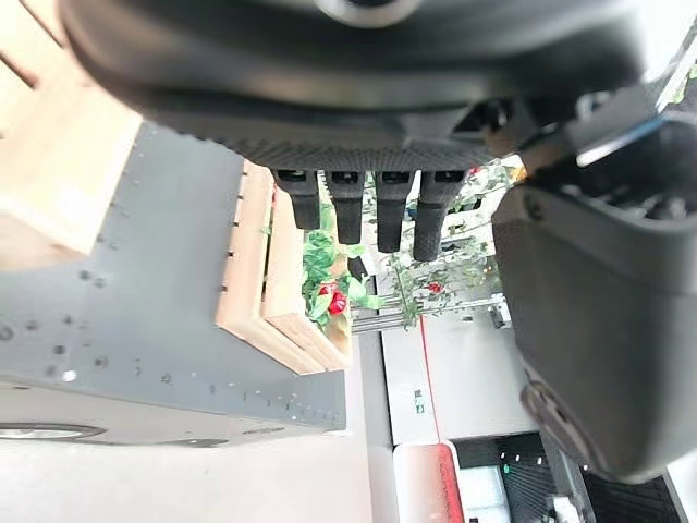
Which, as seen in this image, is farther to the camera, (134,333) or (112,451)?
(112,451)

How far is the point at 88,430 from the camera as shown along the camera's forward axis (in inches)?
16.87

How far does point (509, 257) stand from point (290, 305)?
458 mm

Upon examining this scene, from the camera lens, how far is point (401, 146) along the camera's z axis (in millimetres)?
64

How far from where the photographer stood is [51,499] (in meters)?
0.578

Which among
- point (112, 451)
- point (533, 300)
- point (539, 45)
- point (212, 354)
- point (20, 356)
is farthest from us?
point (112, 451)

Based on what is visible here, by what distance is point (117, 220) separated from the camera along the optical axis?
0.360 m

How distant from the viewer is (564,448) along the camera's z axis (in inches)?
3.30

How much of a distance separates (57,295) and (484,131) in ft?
1.213

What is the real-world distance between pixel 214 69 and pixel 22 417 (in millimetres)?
470

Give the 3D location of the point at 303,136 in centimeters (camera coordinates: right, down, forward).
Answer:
(-1.1, -2.4, 5.9)

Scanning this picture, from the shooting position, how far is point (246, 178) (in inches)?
26.43

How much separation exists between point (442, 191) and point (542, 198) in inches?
2.56

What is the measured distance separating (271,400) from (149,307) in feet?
1.068

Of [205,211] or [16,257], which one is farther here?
[205,211]

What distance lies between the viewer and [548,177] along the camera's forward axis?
64 millimetres

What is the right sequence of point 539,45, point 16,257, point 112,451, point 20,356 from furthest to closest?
1. point 112,451
2. point 20,356
3. point 16,257
4. point 539,45

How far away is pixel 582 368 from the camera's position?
0.227ft

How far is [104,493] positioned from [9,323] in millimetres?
667

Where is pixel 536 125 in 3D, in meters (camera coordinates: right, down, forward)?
(0.030, -0.025, 0.057)

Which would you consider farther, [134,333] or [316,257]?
[316,257]

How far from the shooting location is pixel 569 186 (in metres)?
0.061

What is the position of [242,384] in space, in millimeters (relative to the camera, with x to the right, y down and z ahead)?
(-203, 186, 543)
